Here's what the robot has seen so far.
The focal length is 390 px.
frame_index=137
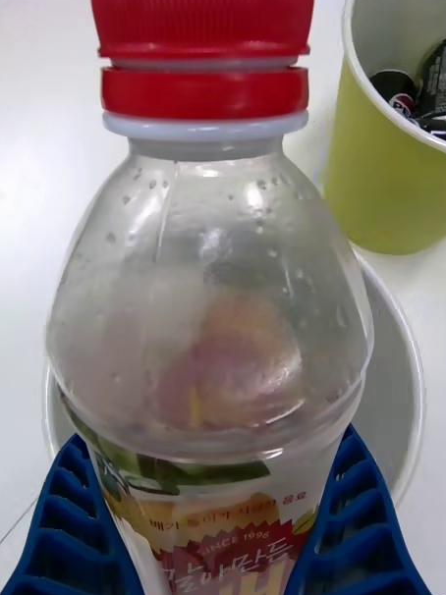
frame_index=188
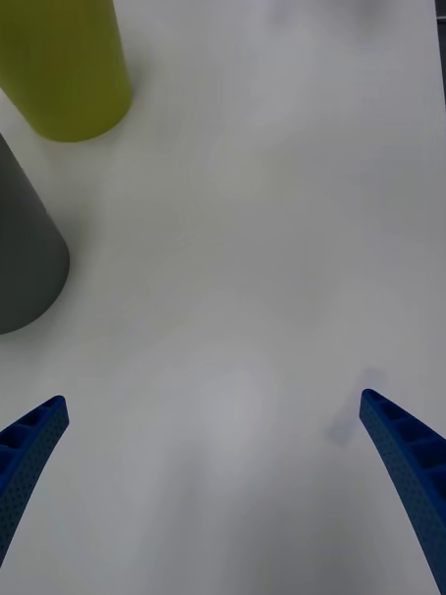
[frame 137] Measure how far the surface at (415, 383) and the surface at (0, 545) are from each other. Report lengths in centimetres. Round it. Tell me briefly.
Taking depth into account, the surface at (415, 383) and the surface at (0, 545) are 45cm apart.
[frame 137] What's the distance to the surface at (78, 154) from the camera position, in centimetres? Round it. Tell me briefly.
Looking through the camera, the surface at (78, 154) is about 50cm away.
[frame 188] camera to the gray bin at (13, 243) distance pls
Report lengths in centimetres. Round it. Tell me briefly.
The z-distance from the camera to the gray bin at (13, 243) is 33cm.
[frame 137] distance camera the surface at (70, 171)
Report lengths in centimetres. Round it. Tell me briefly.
The surface at (70, 171) is at a depth of 49cm.
